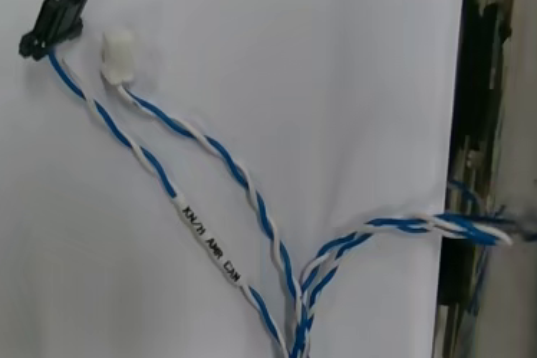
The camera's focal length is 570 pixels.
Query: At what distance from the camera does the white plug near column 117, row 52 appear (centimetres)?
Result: Approximately 10.5 cm.
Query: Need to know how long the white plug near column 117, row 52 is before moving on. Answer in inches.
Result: Approximately 0.4 in.
